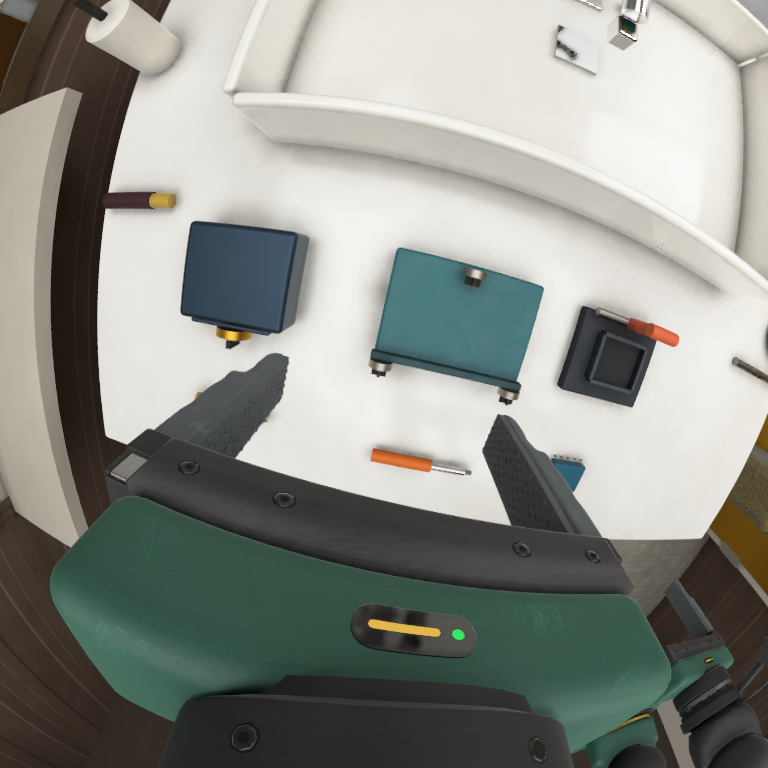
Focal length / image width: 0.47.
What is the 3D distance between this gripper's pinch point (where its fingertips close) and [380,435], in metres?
0.291

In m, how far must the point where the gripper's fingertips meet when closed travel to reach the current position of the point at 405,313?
0.217

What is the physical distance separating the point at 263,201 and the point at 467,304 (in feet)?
0.876

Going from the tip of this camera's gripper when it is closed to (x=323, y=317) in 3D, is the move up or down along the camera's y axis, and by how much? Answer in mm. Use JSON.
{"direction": "up", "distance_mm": 91}

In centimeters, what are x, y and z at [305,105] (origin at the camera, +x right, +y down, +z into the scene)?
(-6.6, -23.4, 23.8)

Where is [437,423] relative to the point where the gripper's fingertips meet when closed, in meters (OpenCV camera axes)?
(0.066, 0.039, 0.277)

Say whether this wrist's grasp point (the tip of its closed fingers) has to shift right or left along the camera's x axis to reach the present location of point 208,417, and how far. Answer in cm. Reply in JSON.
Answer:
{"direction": "left", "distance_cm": 5.7}

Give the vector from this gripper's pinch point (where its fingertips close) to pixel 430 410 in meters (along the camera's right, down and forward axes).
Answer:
(0.056, 0.022, 0.272)

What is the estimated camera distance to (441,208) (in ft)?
1.232

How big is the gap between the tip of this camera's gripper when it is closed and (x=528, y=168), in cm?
26.7

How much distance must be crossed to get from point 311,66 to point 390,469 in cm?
53.4

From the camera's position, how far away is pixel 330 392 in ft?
1.487

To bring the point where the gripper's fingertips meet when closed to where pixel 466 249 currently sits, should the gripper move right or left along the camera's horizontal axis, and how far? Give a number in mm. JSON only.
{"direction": "right", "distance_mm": 92}

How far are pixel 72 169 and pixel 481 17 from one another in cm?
99.7

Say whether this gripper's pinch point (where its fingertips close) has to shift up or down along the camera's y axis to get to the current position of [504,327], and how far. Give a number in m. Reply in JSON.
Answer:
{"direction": "up", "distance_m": 0.074}

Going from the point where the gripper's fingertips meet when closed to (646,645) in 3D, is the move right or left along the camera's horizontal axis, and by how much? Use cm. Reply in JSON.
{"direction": "right", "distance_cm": 4.7}

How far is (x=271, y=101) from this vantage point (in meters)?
0.235

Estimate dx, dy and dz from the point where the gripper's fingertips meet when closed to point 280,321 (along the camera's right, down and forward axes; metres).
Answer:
(-0.111, -0.077, 0.181)

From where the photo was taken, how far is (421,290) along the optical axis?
37.4 cm

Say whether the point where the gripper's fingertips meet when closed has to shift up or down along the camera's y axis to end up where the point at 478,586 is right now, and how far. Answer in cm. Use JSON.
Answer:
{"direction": "down", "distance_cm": 2.6}
